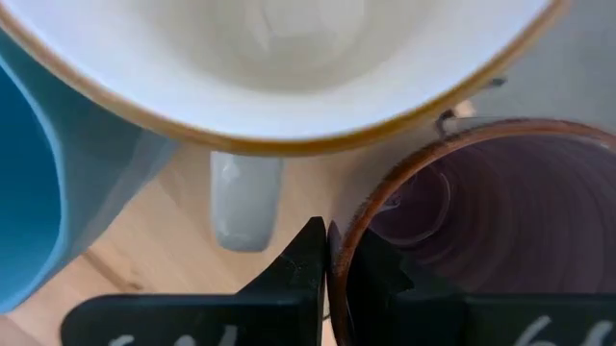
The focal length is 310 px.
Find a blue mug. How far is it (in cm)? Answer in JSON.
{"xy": [80, 158], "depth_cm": 7.6}
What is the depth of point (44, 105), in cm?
6.6
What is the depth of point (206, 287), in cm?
19.9
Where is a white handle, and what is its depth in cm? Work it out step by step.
Pixel: (244, 174)
Edges: (211, 199), (276, 206)
Span in the image = sqrt((276 - 211)^2 + (206 - 199)^2) = 65 px
True span: about 1.5 cm
Distance = focal length * true span / span in the image = 310 * 1.5 / 65 = 7.2 cm
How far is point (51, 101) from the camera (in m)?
0.07
